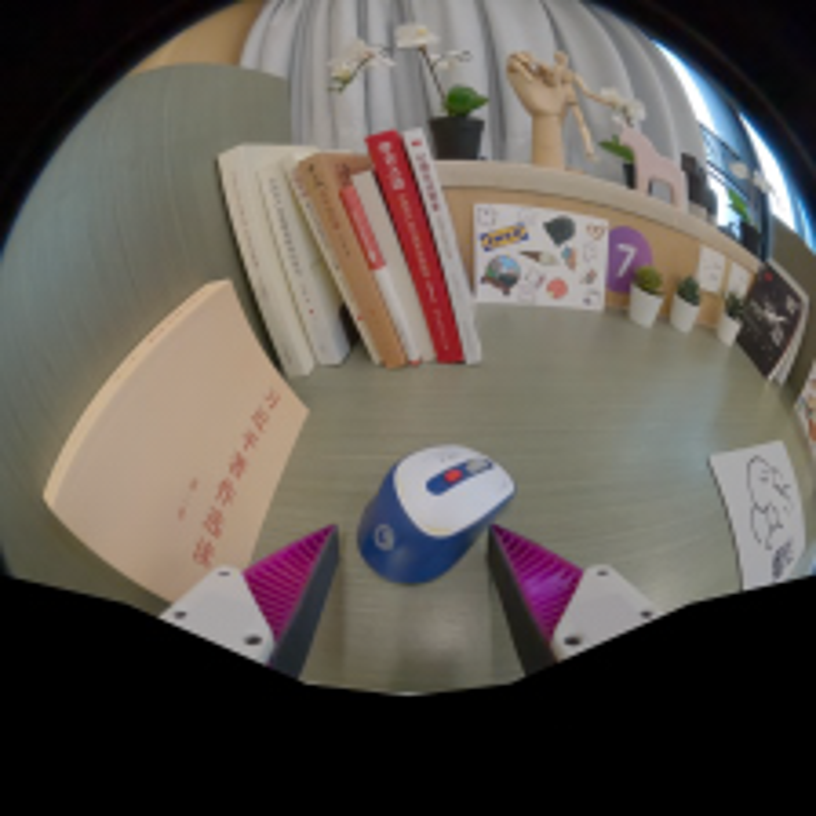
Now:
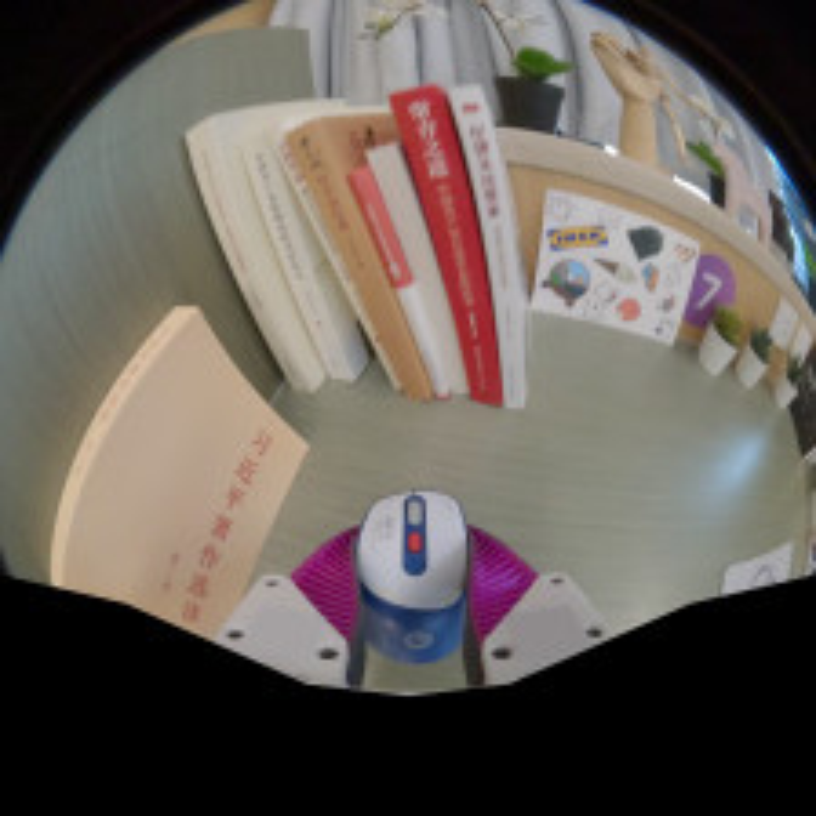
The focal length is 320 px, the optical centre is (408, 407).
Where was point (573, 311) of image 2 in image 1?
[510, 298]
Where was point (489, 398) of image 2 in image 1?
[453, 357]
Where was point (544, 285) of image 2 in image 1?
[483, 281]
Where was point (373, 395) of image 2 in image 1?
[358, 370]
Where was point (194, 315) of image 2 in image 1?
[225, 285]
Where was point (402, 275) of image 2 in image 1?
[377, 259]
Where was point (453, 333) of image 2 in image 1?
[417, 303]
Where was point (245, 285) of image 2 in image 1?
[255, 280]
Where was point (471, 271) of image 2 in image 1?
[425, 250]
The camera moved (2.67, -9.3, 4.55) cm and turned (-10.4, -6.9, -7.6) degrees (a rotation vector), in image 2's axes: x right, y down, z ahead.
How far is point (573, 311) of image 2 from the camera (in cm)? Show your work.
Same point in image 1: (510, 298)
Lens distortion: too large to triangulate
Depth by eye: about 32.9 cm
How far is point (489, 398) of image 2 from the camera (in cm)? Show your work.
Same point in image 1: (453, 357)
Lens distortion: small
Corrected for the turn = (453, 357) rotated by (10.4, 6.9, 7.6) degrees = (507, 303)
Disparity in y = 303 - 398 = -95 px
Pixels from centre = 303 - 407 = -104 px
Depth = (focal length * move down - pixels from centre * move ahead) / disparity = (320 * (-9.3) - (-104) * 4.55) / (-95) = (-2976 - (-473.2)) / (-95) = -2502.8 / (-95) = 26.3 cm
